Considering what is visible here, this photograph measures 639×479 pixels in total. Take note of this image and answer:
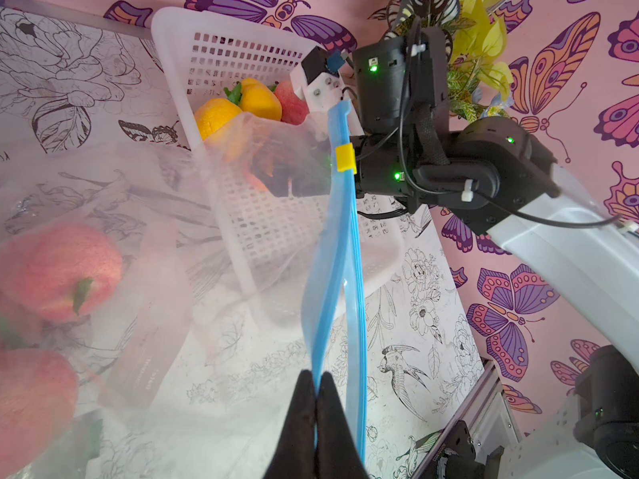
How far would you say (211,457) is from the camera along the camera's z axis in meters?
0.293

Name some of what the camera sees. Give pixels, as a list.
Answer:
- yellow slider (346,158)

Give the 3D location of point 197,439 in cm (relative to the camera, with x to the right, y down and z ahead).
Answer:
(-13.0, 20.1, 29.0)

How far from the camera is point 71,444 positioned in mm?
235

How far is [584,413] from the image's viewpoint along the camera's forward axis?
266 millimetres

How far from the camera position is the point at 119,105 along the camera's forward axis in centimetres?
32.0

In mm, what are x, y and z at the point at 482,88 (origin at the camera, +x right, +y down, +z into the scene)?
(291, -253, 479)

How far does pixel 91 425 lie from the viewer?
0.244 m

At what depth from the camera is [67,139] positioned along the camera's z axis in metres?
0.282

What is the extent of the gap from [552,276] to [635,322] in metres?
0.056

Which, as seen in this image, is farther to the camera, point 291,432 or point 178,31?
point 178,31

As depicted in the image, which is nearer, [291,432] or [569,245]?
[291,432]

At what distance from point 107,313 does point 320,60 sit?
32.6 cm

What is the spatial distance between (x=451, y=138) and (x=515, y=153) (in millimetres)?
49

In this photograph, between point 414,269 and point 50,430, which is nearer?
point 50,430

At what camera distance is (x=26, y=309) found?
23.6 cm

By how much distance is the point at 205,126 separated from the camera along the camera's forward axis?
0.314 m

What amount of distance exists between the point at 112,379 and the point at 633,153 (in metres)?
0.794
